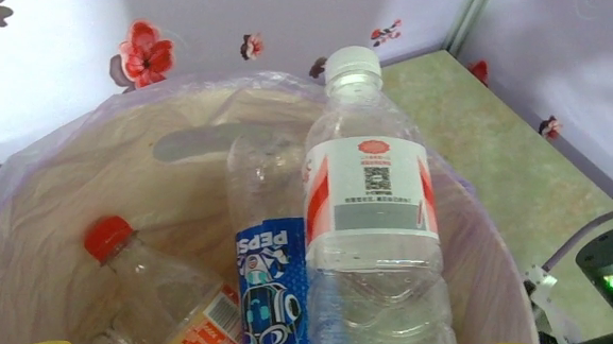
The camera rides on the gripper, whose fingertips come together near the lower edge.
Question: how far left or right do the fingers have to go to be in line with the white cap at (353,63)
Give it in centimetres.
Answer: 3.8 cm to the right

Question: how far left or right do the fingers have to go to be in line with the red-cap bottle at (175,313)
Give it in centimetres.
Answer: 6.5 cm to the left

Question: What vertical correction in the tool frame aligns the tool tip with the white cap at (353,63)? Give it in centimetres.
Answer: 2.9 cm up

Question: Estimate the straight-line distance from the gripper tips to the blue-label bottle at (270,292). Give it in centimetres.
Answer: 12.8 cm

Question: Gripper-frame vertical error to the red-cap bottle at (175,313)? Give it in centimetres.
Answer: 11.1 cm down

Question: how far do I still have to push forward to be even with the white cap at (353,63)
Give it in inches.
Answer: 6.8 in

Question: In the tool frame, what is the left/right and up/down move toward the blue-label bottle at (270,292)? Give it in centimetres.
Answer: 0.6 cm to the left, 7.6 cm down

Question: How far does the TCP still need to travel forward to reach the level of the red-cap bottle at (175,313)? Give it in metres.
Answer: 0.122 m

